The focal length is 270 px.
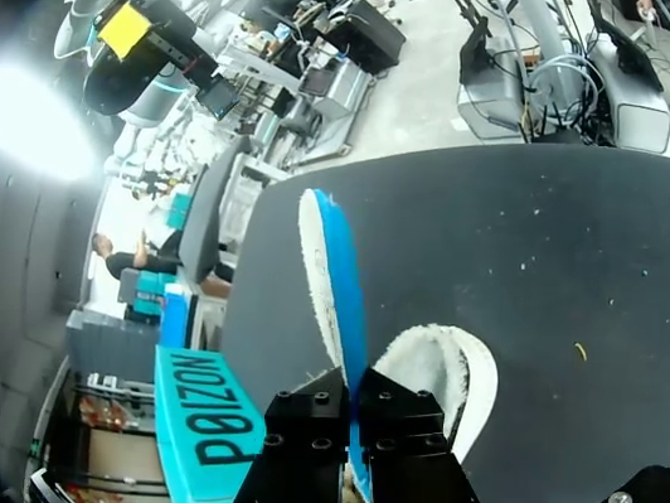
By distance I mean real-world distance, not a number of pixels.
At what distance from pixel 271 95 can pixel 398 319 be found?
3587 mm

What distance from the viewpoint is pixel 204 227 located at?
3.651 ft

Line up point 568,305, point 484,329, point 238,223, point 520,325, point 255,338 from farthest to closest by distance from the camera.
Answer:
point 238,223
point 255,338
point 484,329
point 520,325
point 568,305

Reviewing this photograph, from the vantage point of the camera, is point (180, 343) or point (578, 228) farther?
point (180, 343)

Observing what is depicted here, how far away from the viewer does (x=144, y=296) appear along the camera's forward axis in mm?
1406

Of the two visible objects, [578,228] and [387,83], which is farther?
[387,83]

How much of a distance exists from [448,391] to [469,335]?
0.164 ft

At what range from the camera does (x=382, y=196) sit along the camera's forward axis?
0.28 m

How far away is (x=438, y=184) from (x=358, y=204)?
0.10 m

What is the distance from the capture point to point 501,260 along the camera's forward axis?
0.17 meters

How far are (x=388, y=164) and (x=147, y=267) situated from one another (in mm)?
2116

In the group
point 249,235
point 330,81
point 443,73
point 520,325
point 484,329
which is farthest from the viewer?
point 330,81

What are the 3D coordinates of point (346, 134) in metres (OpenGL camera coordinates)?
(0.070, 0.788, -1.665)

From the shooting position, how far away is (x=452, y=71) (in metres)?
1.21

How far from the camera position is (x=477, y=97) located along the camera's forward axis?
686 mm

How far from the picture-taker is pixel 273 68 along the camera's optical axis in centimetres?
163.2

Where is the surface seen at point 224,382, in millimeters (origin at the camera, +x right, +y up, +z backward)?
(-208, -234, -416)

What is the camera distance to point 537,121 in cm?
63.5

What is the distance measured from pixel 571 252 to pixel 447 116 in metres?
1.30

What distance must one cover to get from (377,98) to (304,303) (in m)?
1.79

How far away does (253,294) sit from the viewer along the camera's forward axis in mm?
466

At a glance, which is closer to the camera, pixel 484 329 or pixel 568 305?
pixel 568 305

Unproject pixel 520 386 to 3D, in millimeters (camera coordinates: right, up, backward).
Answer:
(123, -87, -128)
